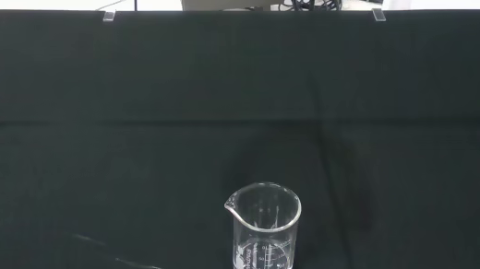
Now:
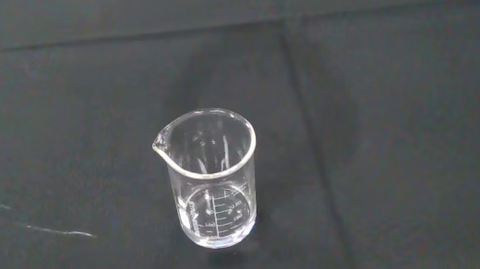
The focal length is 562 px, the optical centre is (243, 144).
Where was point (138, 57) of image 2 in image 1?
[204, 138]
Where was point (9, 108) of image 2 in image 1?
[103, 167]
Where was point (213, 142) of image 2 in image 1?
[269, 208]
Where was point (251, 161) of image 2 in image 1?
[295, 225]
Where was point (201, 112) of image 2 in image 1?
[263, 184]
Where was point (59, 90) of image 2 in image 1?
[142, 158]
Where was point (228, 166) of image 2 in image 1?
[277, 226]
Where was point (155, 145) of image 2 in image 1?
[226, 204]
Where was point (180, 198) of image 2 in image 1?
[239, 246]
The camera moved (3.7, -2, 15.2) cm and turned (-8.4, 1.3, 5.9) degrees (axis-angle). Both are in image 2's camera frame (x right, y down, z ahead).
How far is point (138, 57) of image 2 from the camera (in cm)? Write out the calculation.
In image 1: (204, 138)
Lens distortion: small
Corrected for the turn = (204, 138) rotated by (8.4, -1.3, -5.9) degrees = (186, 60)
Shift in x = 186 - 138 = 48 px
Pixels from centre = 186 - 243 = -57 px
Depth = (focal length * move right - pixels from centre * move ahead) / shift = (562 * 3.7 - (-57) * 15.2) / 48 = (2079.4 - (-866.4)) / 48 = 2945.8 / 48 = 61.4 cm
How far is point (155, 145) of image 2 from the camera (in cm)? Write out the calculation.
In image 1: (226, 204)
Lens distortion: small
Corrected for the turn = (226, 204) rotated by (8.4, -1.3, -5.9) degrees = (215, 124)
Shift in x = 215 - 155 = 60 px
Pixels from centre = 215 - 243 = -28 px
Depth = (focal length * move right - pixels from centre * move ahead) / shift = (562 * 3.7 - (-28) * 15.2) / 60 = (2079.4 - (-425.6)) / 60 = 2505 / 60 = 41.8 cm
